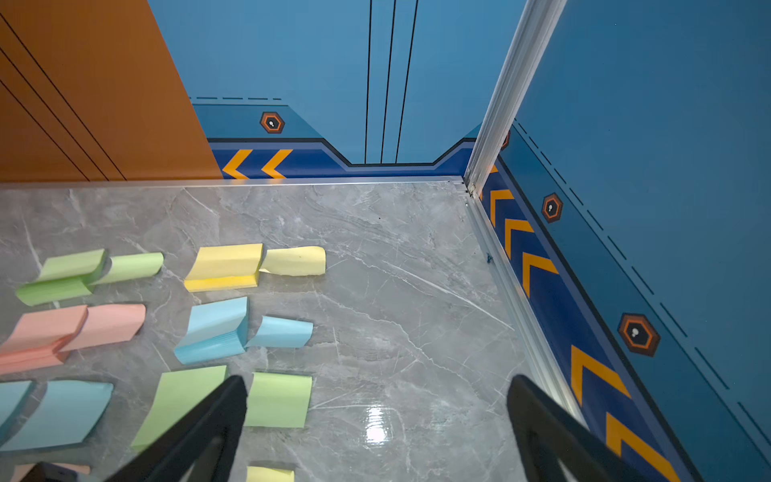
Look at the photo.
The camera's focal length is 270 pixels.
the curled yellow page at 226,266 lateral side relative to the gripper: Left.
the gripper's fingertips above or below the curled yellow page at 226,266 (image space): Below.
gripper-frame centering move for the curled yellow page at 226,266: Left by 24.9 cm, down by 15.2 cm.
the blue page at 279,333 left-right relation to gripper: Left.
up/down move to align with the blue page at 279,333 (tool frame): Down by 20.5 cm.
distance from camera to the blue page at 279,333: 39.0 cm.
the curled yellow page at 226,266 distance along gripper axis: 30.8 cm.
